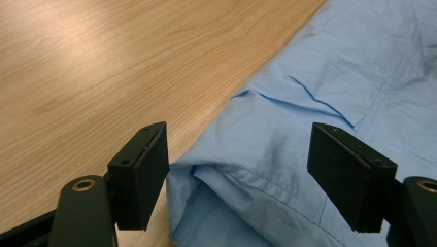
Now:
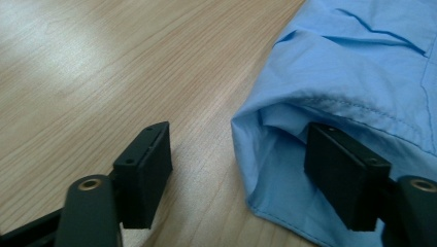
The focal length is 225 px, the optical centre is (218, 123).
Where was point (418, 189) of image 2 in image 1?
on the gripper
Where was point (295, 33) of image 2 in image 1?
[248, 92]
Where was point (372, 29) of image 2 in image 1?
[315, 98]
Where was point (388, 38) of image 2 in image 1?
[325, 109]
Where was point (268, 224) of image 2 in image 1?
out of view
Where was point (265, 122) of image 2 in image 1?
[194, 175]
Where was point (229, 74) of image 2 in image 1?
[189, 115]
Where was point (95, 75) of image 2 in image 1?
[71, 96]
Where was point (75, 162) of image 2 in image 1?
[35, 177]
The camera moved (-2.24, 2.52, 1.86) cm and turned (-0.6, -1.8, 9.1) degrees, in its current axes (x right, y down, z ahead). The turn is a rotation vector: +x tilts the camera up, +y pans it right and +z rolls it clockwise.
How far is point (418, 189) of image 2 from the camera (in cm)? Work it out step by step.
In image 1: it moves with the camera, so can't triangulate
Depth ≈ 5.4 cm
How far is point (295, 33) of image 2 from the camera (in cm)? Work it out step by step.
In image 1: (248, 92)
Lens distortion: small
Corrected for the turn = (248, 92) rotated by (0.6, 1.8, -9.1) degrees = (250, 85)
Disparity in y = 85 - 33 = 52 px
Pixels from centre = 85 - 123 = -38 px
Depth = (focal length × move down - pixels from centre × move ahead) / disparity = (225 × 2.52 - (-38) × 1.86) / 52 = (567 - (-70.68)) / 52 = 637.68 / 52 = 12.3 cm
